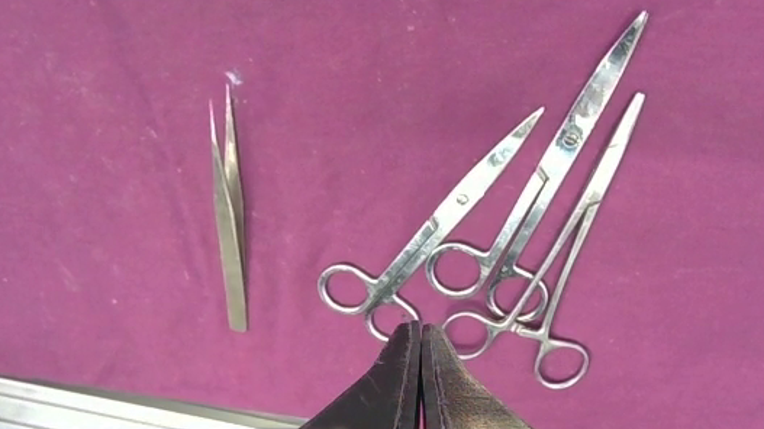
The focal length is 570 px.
How far the fingers are from the cloth at [387, 39]?
A: 9.4 inches
B: 2.1 inches
C: 1.0 inches
D: 4.5 inches

D: 4.5 inches

State the distance between the gripper fingertips and the scissors at [480, 177].
A: 1.7 inches
B: 0.8 inches
C: 0.4 inches
D: 3.7 inches

D: 3.7 inches

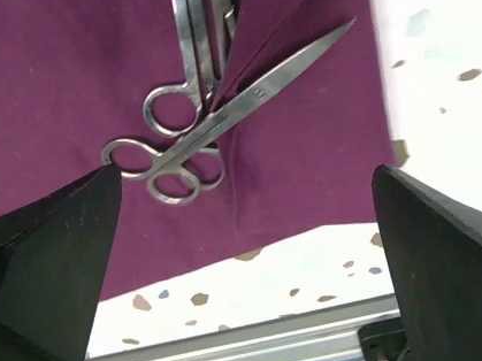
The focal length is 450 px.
How far the fingers are from the scissors at [168, 161]?
A: 6.3 inches
B: 0.9 inches
C: 3.2 inches
D: 1.7 inches

C: 3.2 inches

State the distance between the gripper fingertips and the cloth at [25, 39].
A: 4.2 inches
B: 6.3 inches

A: 4.2 inches

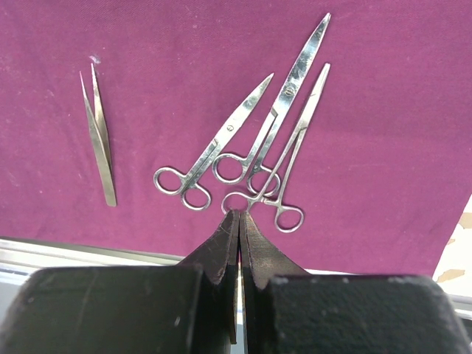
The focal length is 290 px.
How far the fingers are from the scissors at [297, 136]?
A: 3.3 inches
B: 6.7 inches

A: 3.3 inches

State the distance between the gripper fingertips and the cloth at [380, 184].
A: 21.8 inches
B: 2.4 inches
C: 10.4 inches
D: 4.9 inches

D: 4.9 inches

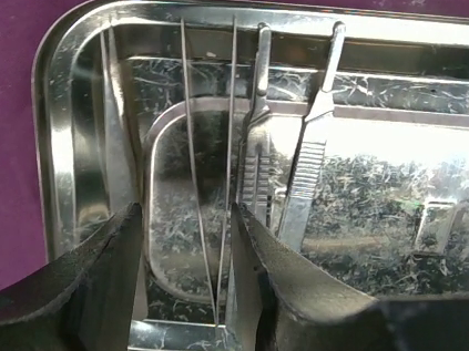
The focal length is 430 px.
How far the fingers are from the tray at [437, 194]?
A: 3.9 inches
B: 1.0 inches
C: 2.0 inches

A: 3.9 inches

